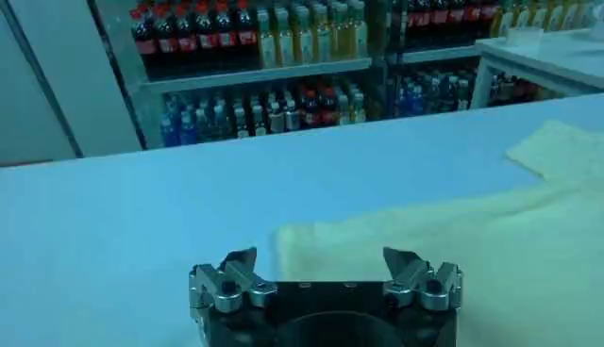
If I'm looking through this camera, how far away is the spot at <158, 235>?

about 36.7 centimetres

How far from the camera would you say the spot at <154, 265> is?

about 32.3 centimetres

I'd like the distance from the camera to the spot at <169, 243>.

about 35.1 centimetres

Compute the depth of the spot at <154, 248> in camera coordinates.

about 34.7 centimetres

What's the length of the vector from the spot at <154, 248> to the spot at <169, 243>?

about 1.7 centimetres

